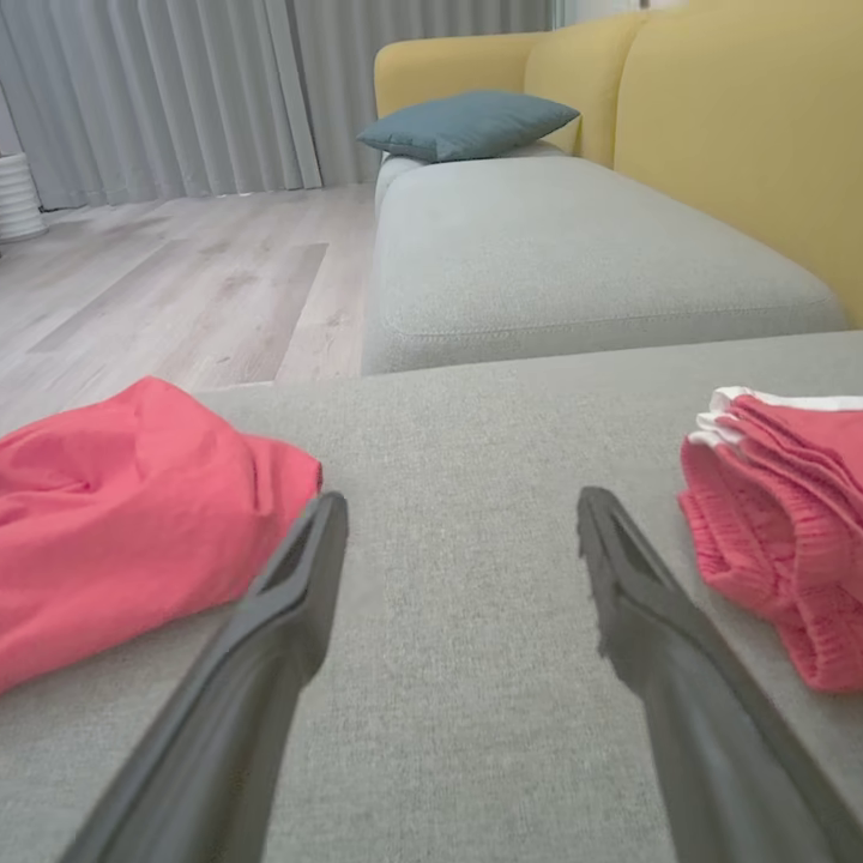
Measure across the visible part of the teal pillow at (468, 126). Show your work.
Physical size ≈ 55.1 cm
Edge pixels: (377, 148), (562, 105)
Size in the image = √((562 − 377)² + (148 − 105)²) = 190 px
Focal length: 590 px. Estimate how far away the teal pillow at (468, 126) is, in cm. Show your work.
Depth = focal length × physical size / size in the image = 590 × 55.1 / 190 = 171.1 cm
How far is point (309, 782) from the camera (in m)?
0.201
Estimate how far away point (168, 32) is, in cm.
303.3
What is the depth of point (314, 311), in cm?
170.8
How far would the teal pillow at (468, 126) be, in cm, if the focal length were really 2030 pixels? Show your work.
Depth = focal length × physical size / size in the image = 2030 × 55.1 / 190 = 588.7 cm
